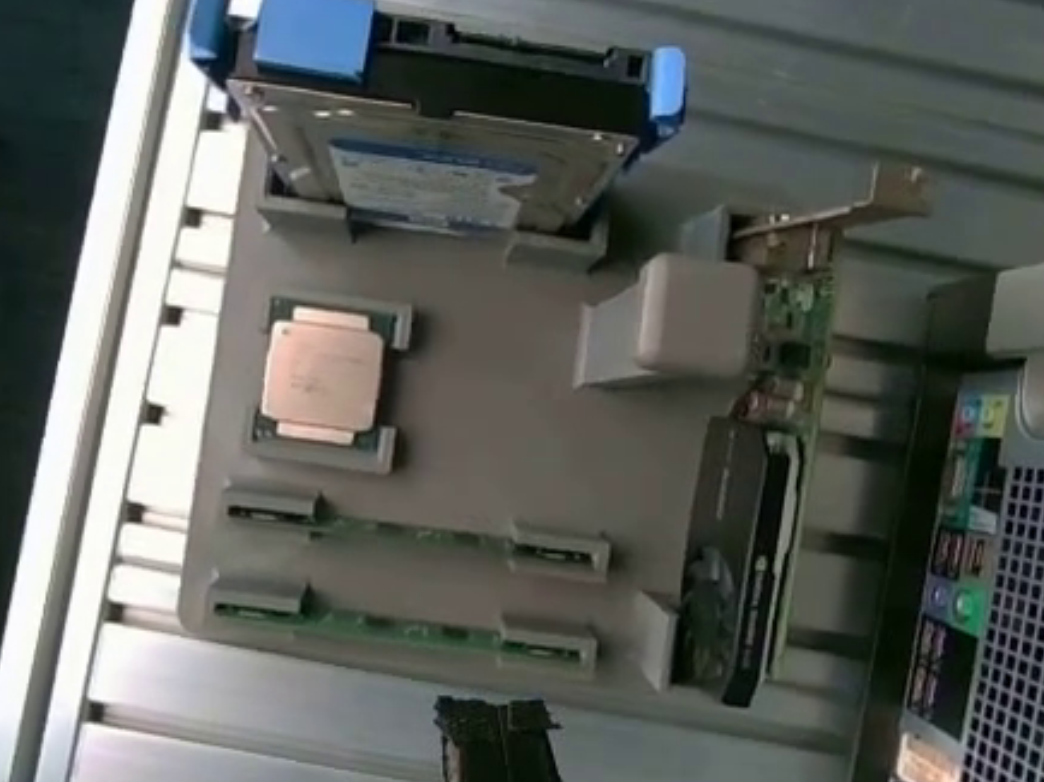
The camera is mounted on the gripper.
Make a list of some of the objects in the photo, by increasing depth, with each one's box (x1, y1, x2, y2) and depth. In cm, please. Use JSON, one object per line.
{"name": "green RAM stick", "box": [212, 587, 594, 667], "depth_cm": 35.4}
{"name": "green RAM stick", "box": [221, 486, 611, 580], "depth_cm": 35.6}
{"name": "CPU processor", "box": [248, 296, 411, 472], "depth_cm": 35.6}
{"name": "gray plastic tray", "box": [180, 164, 736, 719], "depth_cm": 37.0}

